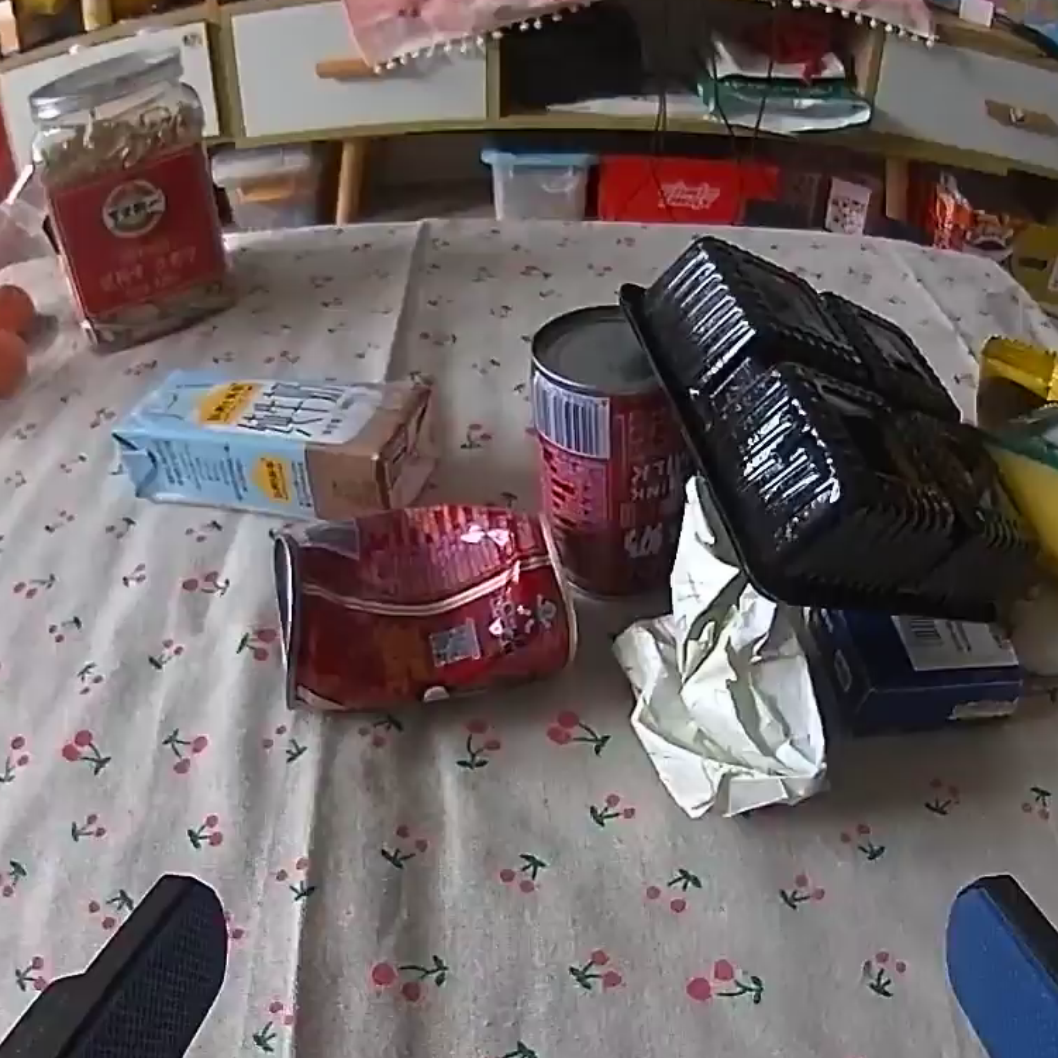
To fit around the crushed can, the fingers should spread 0.08 metres.
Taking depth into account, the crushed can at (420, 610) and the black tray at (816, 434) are 0.12 metres apart.
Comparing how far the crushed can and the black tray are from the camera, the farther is the crushed can.
